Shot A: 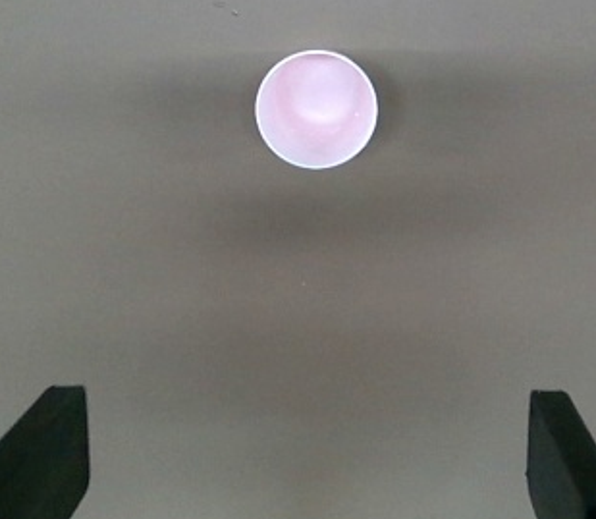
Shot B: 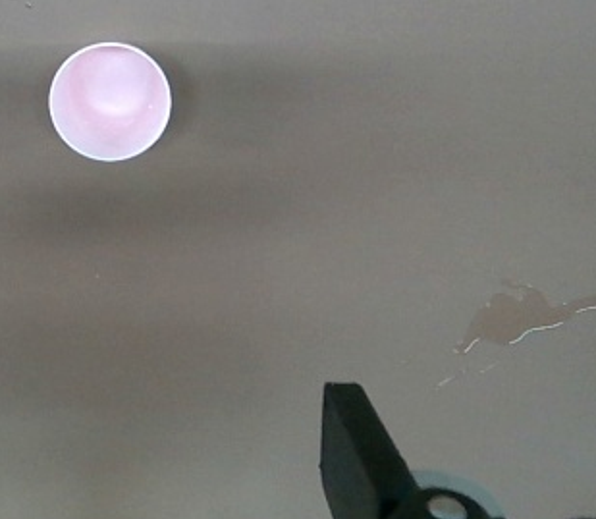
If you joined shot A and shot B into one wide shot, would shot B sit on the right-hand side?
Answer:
Yes.
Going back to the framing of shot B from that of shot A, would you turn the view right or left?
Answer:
Right.
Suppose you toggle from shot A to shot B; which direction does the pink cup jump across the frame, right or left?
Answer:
Left.
